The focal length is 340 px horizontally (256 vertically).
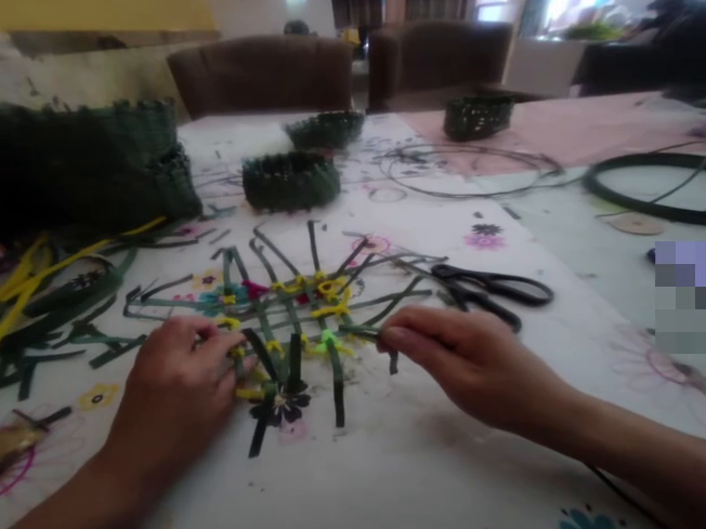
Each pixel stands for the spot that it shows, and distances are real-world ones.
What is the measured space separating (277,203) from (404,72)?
4.413 ft

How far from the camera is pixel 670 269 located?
0.40m

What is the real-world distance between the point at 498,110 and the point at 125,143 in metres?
0.73

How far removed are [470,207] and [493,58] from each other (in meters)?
1.60

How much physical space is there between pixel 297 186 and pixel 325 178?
4.7 cm

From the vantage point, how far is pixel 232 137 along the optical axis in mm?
910

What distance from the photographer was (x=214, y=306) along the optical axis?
0.39 metres

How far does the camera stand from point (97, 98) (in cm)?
100.3

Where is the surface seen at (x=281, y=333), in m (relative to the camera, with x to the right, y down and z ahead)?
(-0.069, 0.086, 0.328)

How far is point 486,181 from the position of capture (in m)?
0.60

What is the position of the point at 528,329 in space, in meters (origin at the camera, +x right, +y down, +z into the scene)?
(0.165, 0.080, 0.329)

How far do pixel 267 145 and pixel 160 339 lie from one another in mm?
764

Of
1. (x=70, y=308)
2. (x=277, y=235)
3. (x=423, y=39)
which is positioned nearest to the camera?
(x=70, y=308)

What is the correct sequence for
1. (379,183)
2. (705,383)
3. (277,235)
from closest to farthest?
1. (705,383)
2. (277,235)
3. (379,183)

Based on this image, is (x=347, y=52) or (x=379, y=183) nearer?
(x=379, y=183)

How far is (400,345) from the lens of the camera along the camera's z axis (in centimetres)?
21.6

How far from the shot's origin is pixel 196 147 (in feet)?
2.89

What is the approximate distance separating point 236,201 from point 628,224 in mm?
619

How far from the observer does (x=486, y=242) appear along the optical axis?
0.45 metres

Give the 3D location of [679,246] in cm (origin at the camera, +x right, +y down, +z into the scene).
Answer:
(37.2, -2.8, 39.1)

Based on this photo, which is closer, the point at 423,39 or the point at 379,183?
the point at 379,183

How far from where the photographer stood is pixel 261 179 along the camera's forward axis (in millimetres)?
500

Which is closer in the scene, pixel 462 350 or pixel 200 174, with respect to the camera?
pixel 462 350
